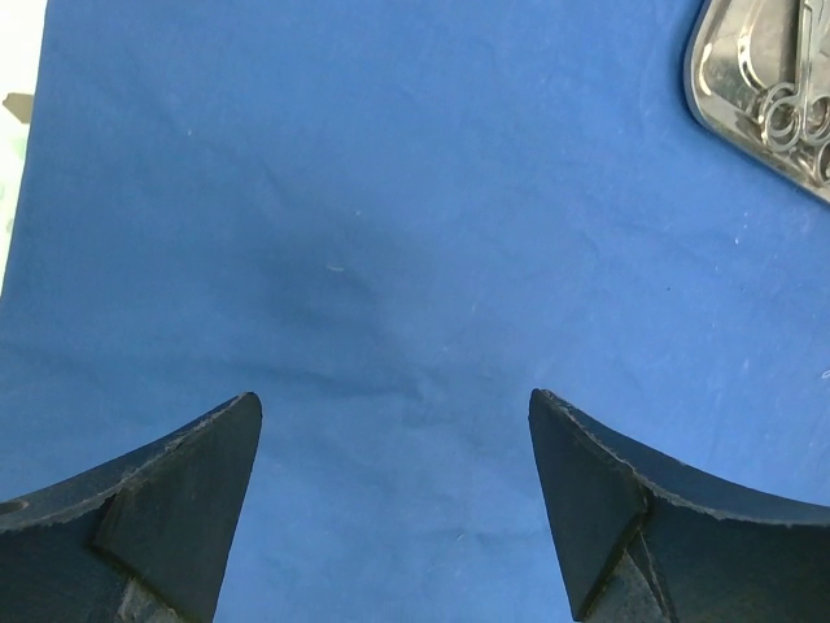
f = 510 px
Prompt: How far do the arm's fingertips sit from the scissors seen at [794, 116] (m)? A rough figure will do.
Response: 0.29 m

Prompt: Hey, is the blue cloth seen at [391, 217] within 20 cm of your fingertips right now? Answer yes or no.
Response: yes

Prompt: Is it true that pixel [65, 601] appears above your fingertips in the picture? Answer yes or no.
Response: no

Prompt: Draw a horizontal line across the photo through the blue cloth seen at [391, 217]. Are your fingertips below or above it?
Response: below

